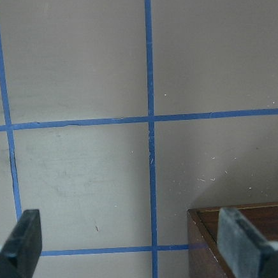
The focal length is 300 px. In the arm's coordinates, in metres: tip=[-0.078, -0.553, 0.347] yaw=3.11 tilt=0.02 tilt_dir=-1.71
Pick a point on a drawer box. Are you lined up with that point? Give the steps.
Drawer box: pixel (275, 222)
Going straight down, the gripper lands at: (119, 125)
Gap right in the picture ≈ 0.239 m
Gap up in the picture ≈ -0.146 m
Picture right, in the arm's axes = (cos(yaw), sin(yaw)) = (cos(3.11), sin(3.11)) = (-1.000, 0.032)
Picture up, in the arm's axes = (-sin(yaw), cos(yaw)) = (-0.032, -1.000)
Move = gap right × picture right + gap up × picture up = 0.239 × (-1.000, 0.032) + (-0.146) × (-0.032, -1.000) = (-0.234, 0.154) m
Goal = tip + move = (-0.078, -0.553) + (-0.234, 0.154) = (-0.312, -0.399) m
Distance to move = √((-0.234)² + 0.154²) = 0.280 m
Lined up (within 0.02 m)? 0.280 ≥ 0.02, so no
